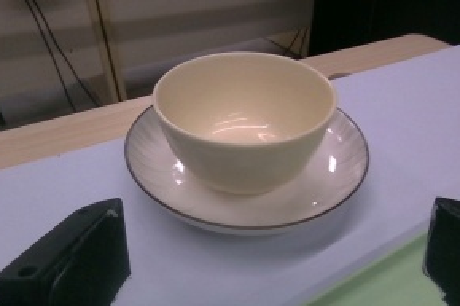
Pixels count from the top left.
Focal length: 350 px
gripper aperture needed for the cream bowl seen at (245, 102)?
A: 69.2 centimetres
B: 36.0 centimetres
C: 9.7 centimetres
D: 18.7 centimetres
C
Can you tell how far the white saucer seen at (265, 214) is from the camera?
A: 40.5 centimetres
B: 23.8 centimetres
B
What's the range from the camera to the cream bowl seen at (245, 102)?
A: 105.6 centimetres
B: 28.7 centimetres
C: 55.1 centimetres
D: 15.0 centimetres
B
